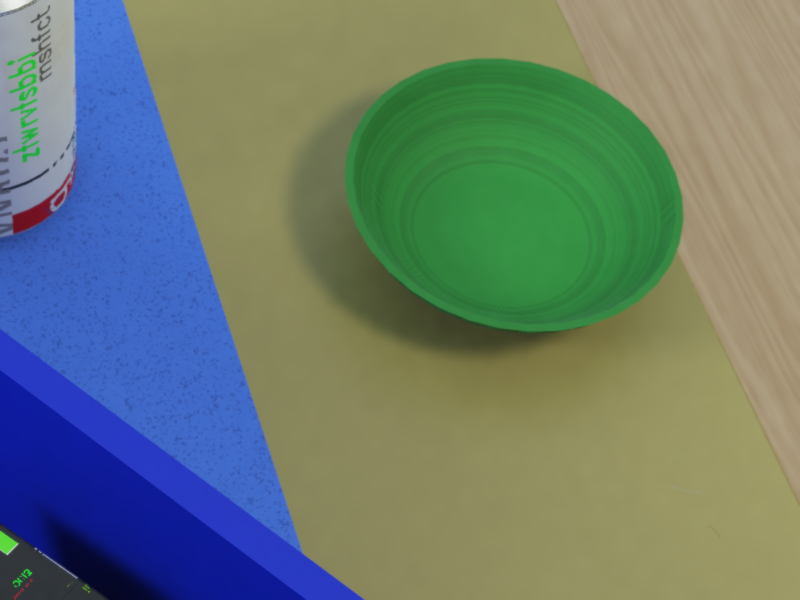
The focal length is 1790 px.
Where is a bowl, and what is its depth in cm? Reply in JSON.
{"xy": [513, 195], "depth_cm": 67.8}
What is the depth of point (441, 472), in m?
0.611
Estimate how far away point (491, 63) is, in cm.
67.7
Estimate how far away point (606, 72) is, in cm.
157.0
